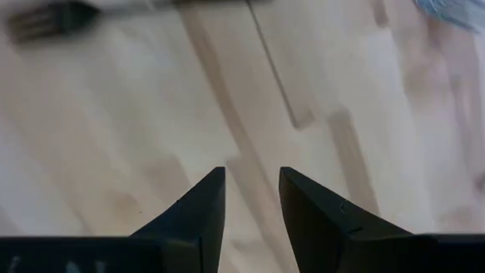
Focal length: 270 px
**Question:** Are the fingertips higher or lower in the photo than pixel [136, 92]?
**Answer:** The fingertips are lower in the photo.

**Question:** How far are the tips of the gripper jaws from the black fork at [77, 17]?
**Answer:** That's about 0.16 meters.

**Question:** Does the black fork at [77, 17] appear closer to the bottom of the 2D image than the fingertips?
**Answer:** No.

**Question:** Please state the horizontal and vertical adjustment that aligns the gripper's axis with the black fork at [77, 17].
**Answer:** Shift 0.11 meters left and 0.07 meters up.

